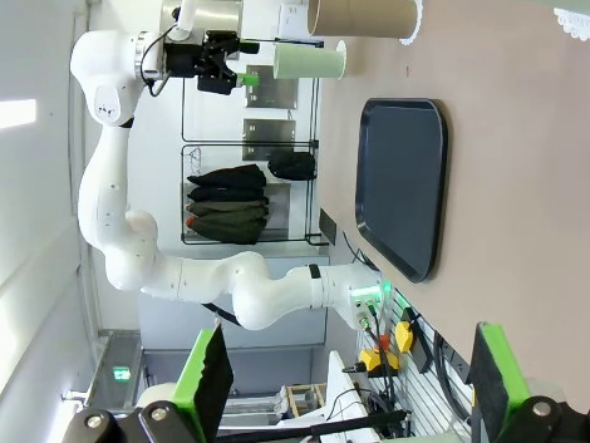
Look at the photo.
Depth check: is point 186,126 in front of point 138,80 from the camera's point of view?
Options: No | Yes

No

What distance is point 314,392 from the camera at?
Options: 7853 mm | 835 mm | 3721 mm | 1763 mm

3721 mm

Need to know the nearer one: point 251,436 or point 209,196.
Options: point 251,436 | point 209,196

point 251,436

